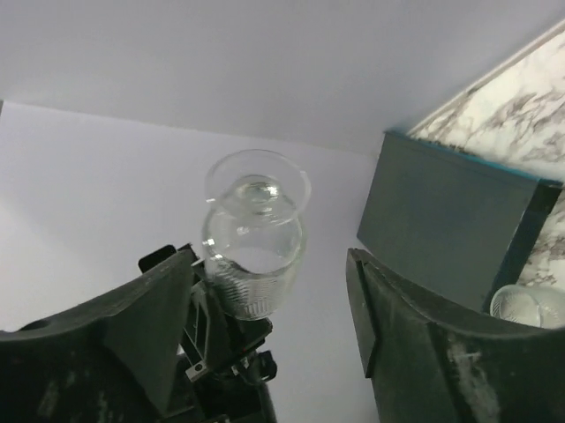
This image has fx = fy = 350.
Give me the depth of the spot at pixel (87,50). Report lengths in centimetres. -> 60.6 cm.
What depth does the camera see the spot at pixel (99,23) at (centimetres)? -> 54.4 cm from the camera.
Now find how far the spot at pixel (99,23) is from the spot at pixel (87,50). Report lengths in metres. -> Straight line: 0.083 m.
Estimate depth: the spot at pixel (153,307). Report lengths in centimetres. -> Maybe 9.9 cm.
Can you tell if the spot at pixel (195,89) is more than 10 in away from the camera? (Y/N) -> Y
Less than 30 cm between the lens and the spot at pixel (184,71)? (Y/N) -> N
